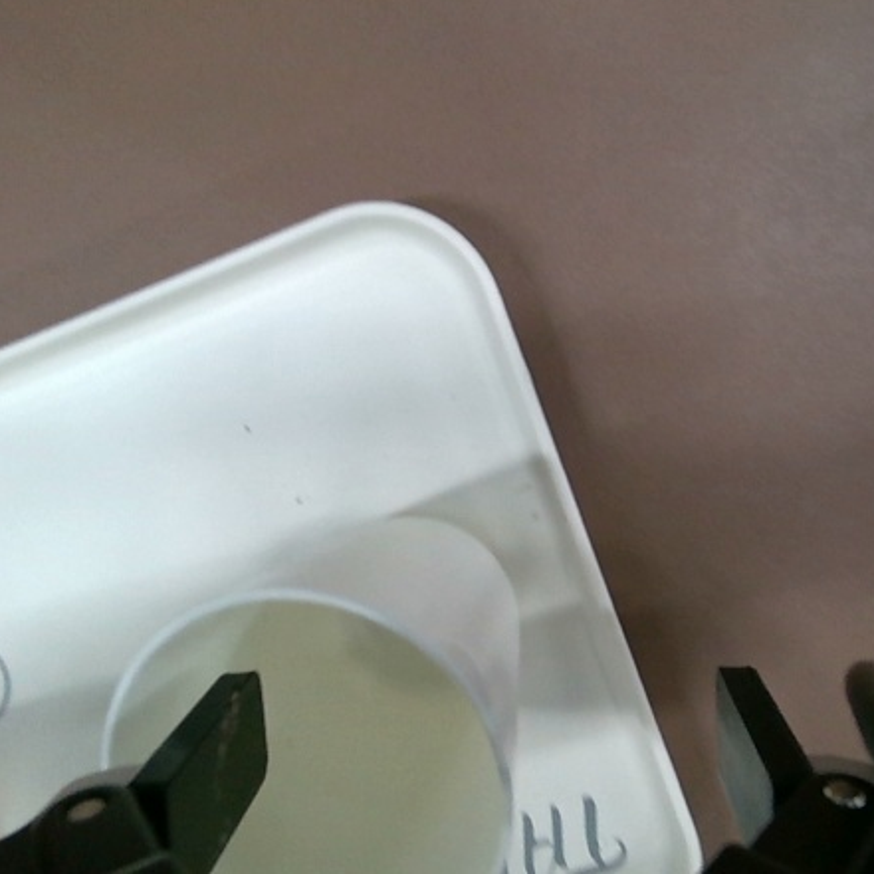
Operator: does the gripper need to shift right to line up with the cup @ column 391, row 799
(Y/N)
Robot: N
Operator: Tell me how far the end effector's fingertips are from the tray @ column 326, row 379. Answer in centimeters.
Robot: 9.5 cm
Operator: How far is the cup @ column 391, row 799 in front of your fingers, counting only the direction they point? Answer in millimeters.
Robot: 15 mm
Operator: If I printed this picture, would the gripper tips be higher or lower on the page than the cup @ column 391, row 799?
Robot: higher
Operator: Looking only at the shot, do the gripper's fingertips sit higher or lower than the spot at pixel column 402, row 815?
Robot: higher
